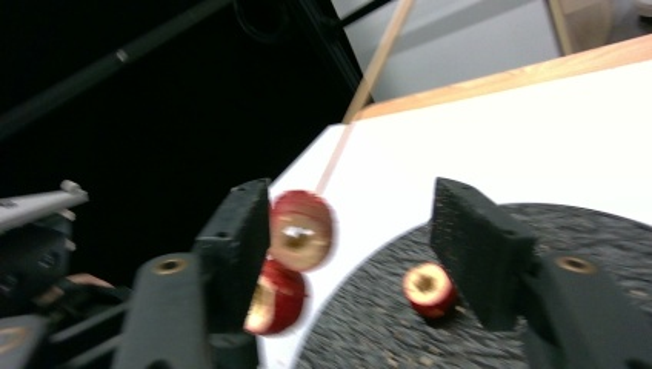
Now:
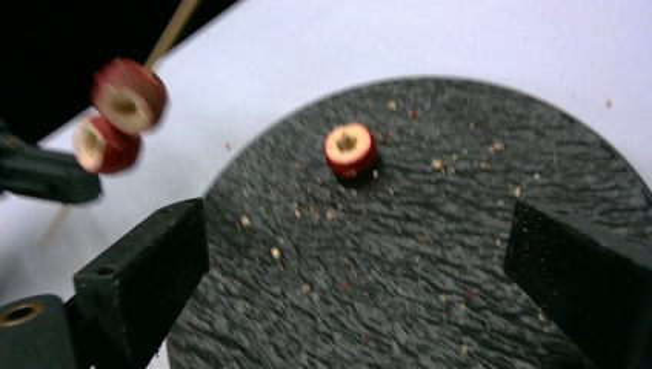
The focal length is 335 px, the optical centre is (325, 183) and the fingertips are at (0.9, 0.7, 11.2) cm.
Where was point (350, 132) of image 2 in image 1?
[427, 272]
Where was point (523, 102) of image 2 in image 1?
[590, 216]
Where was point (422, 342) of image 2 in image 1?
out of view
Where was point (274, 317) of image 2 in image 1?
out of view
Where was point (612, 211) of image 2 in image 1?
out of view
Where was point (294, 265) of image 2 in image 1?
out of view
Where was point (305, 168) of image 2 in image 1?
[388, 312]
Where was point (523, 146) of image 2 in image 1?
[605, 259]
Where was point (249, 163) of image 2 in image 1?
[335, 315]
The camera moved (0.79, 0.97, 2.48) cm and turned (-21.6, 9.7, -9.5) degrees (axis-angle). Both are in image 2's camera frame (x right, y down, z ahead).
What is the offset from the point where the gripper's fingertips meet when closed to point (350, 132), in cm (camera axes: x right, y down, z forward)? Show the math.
Match in image 1: (427, 272)
Lens distortion: small
Corrected for the turn = (427, 272) rotated by (21.6, -9.7, 9.5) degrees = (360, 153)
Disparity in y = 153 - 132 = 21 px
Pixels from centre = 153 - 183 = -30 px
Depth = (focal length * move down - pixels from centre * move ahead) / disparity = (335 * 0.97 - (-30) * 2.48) / 21 = (324.95 - (-74.4)) / 21 = 399.35 / 21 = 19.0 cm
Right of the camera = (x - centre x) * depth / focal length = (350 - 325) * 19.0 / 335 = 1.4 cm
Down from the camera = (y - centre y) * depth / focal length = (132 - 183) * 19.0 / 335 = -2.9 cm
Offset = (right, down, depth) - fingertips = (1.4, -2.9, 19.0) - (0.9, 0.7, 11.2) = (0.5, -3.6, 7.8) cm
Would closing now pinch that exact spot? no
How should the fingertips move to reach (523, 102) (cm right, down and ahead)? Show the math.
Match in image 1: (590, 216)
Lens distortion: small, but the parallax is too slight for a reliable depth
Depth: about 16.7 cm
Right of the camera = (x - centre x) * depth / focal length = (523 - 325) * 16.7 / 335 = 9.9 cm
Down from the camera = (y - centre y) * depth / focal length = (102 - 183) * 16.7 / 335 = -4.0 cm
Offset = (right, down, depth) - fingertips = (9.9, -4.0, 16.7) - (0.9, 0.7, 11.2) = (9.0, -4.7, 5.5) cm
Would closing now pinch that exact spot? no
